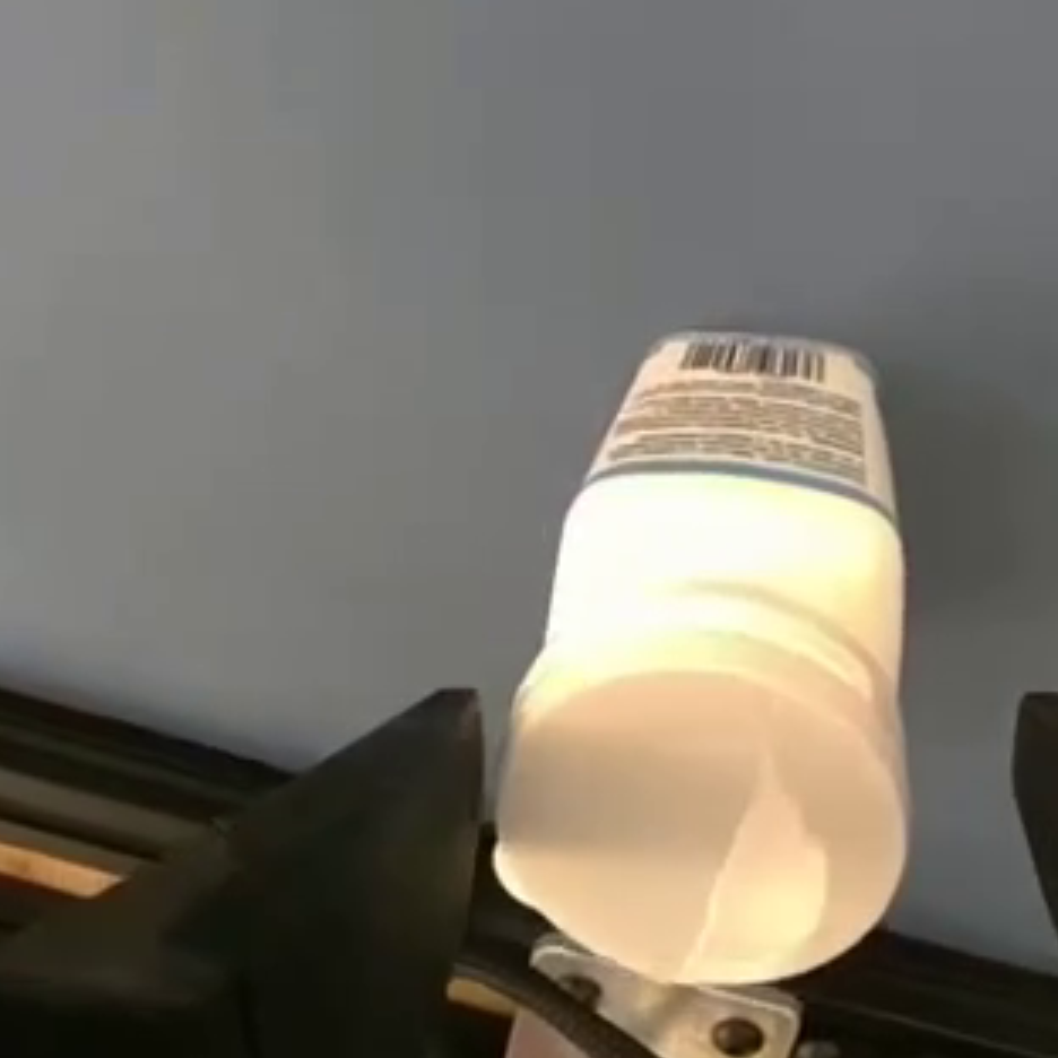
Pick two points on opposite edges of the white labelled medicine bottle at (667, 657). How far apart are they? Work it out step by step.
Actual size ≈ 3.6 cm
Edges: (534, 657), (900, 657)
Size in the image = 900 - 534 = 366 px
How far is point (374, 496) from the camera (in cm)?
18.8
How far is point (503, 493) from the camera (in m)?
0.184
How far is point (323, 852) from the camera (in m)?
0.069
